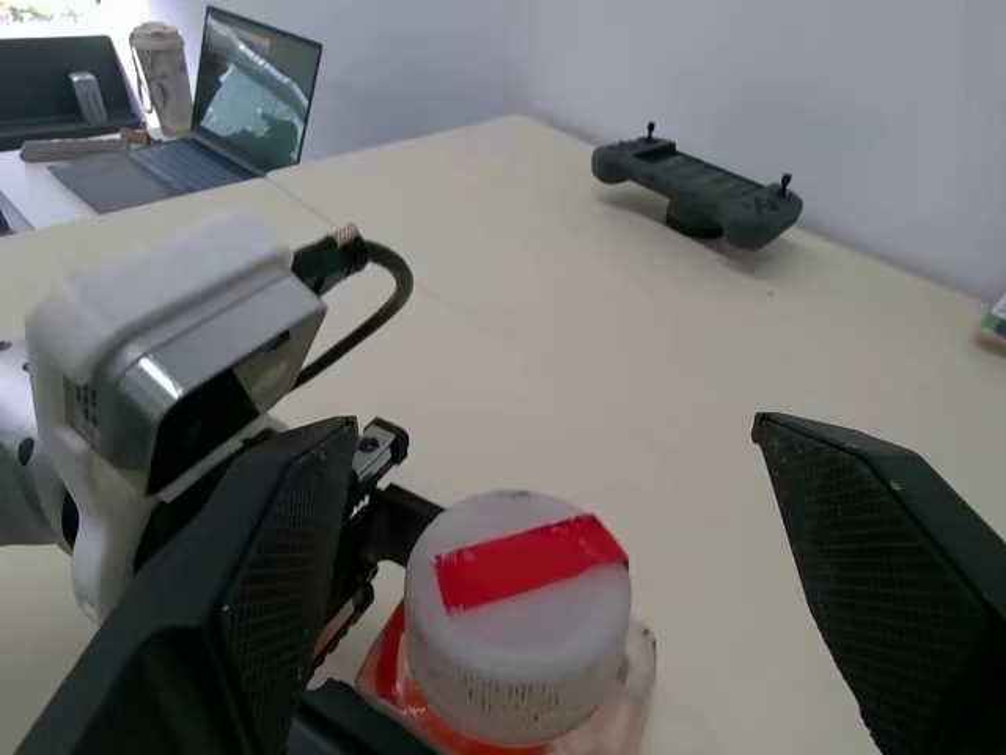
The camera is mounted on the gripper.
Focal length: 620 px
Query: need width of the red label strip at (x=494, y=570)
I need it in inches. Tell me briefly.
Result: Looks like 0.4 inches.
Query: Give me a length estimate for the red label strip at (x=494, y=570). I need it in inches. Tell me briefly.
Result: Roughly 1.4 inches.
